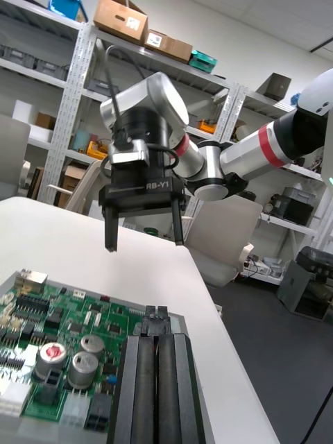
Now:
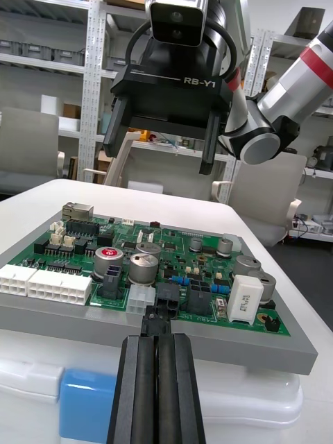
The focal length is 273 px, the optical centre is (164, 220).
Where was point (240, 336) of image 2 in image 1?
out of view
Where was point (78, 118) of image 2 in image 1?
[51, 129]
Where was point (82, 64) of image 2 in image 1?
[64, 79]
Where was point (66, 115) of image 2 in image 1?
[39, 124]
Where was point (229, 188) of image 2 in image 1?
[190, 223]
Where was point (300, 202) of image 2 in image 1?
[252, 247]
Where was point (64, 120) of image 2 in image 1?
[36, 129]
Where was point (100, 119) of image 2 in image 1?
[73, 134]
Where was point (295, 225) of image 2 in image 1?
[247, 264]
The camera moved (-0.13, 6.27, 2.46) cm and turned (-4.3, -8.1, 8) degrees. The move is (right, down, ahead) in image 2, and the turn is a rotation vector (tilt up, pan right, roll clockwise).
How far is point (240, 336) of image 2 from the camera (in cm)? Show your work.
Same point in image 1: out of view, so can't triangulate
Depth ~ 14.2 cm
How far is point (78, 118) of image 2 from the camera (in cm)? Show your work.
Same point in image 1: (51, 129)
Lens distortion: small
Corrected for the turn = (51, 129) rotated by (4.3, 8.1, -8) degrees = (79, 125)
Disparity in y = 125 - 118 = 7 px, too small to triangulate
Depth ~ 280.3 cm
